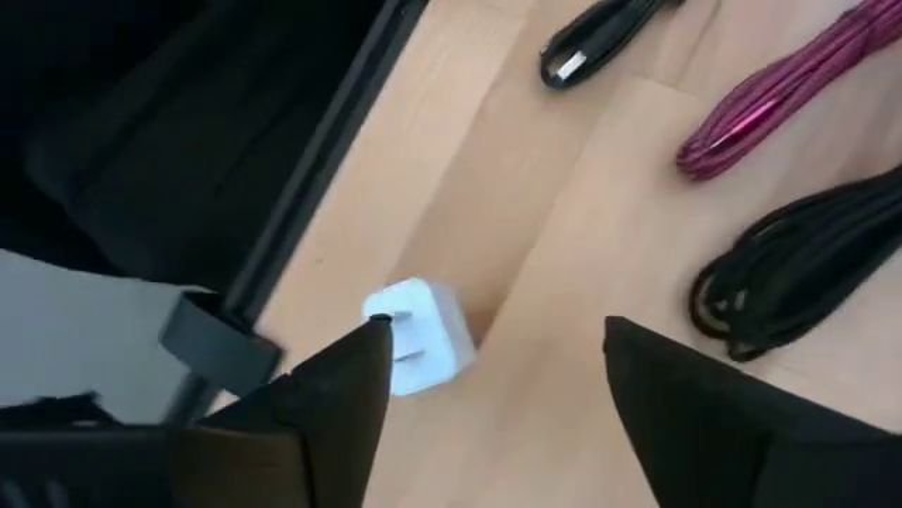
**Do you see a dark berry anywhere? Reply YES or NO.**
NO

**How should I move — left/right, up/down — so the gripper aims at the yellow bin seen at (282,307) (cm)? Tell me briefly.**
I don't see any yellow bin in this image.

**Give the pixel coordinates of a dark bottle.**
I don't see any dark bottle in this image.

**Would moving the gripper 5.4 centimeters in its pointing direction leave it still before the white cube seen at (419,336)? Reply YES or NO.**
NO

